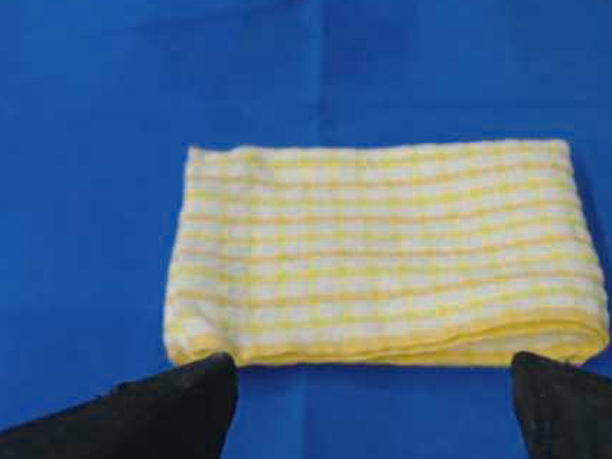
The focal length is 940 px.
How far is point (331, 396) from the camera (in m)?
0.381
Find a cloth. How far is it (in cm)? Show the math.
Position in the image: (420, 254)
Endpoints: (173, 252), (593, 252)
Size in the image = 593 - 173 = 420 px
True size ≈ 18.5 cm
Distance from the camera = focal length * true size / size in the image = 940 * 18.5 / 420 = 41.4 cm
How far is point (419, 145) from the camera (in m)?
0.494
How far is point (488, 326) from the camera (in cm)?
38.0
